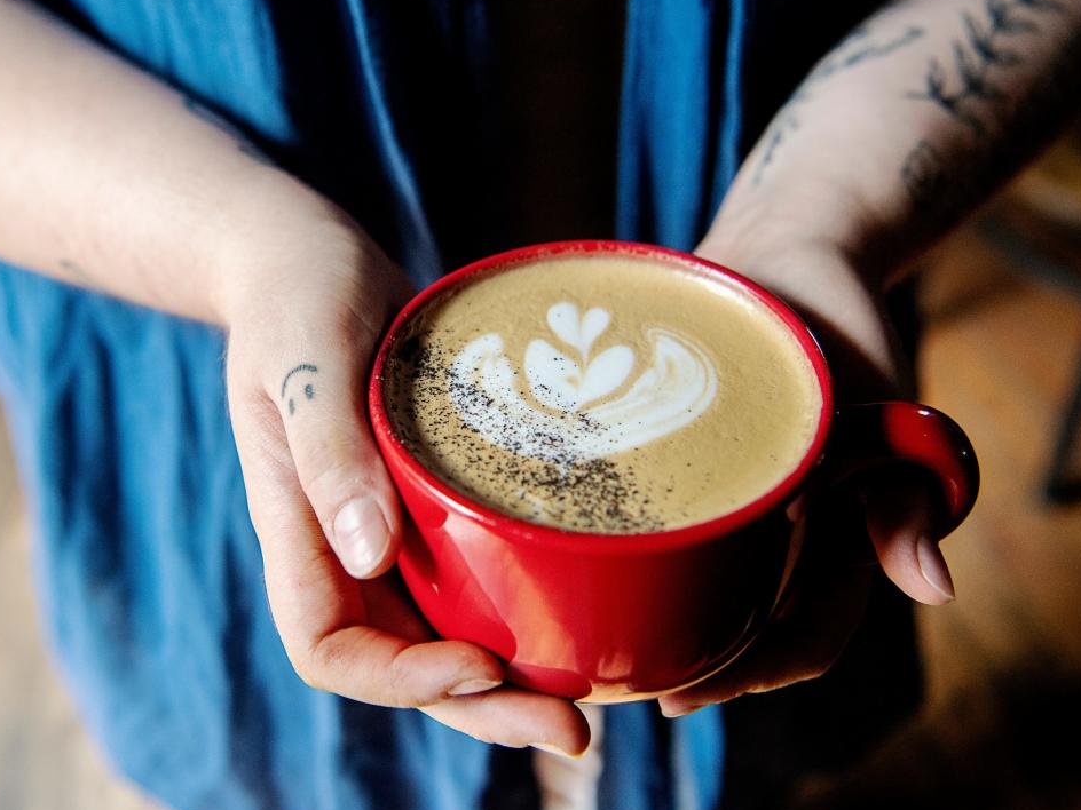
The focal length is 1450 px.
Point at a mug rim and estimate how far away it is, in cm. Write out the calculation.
Position in the image: (590, 538)
Edge pixels: (369, 406), (829, 419)
Apparent size = sqrt((829 - 369)**2 + (419 - 406)**2) = 460 px
Physical size ~ 10.8 cm
Distance from the camera = focal length * physical size / apparent size = 1450 * 10.8 / 460 = 34.0 cm
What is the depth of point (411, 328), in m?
0.397
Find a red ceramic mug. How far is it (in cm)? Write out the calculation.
Position in the image: (637, 578)
Edge pixels: (411, 590), (975, 458)
Apparent size = sqrt((975 - 411)**2 + (590 - 458)**2) = 579 px
Physical size ~ 13.8 cm
Distance from the camera = focal length * physical size / apparent size = 1450 * 13.8 / 579 = 34.6 cm
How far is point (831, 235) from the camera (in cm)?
43.1
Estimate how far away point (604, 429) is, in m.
0.374
